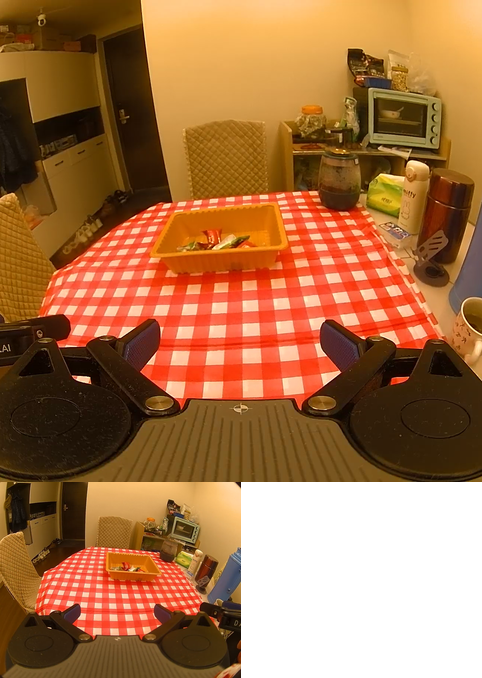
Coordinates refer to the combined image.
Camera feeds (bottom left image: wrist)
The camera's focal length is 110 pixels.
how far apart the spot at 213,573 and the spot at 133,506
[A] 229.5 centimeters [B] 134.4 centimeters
B
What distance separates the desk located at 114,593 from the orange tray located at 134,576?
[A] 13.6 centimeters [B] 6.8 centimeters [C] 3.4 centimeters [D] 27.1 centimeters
A
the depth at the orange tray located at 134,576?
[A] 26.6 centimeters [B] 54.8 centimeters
B
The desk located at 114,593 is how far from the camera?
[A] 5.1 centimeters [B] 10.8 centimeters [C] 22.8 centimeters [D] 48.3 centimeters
D
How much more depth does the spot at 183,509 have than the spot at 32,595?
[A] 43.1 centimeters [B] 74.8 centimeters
A
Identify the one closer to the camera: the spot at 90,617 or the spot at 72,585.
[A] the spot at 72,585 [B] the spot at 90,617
B
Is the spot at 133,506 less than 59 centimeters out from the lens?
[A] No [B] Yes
A
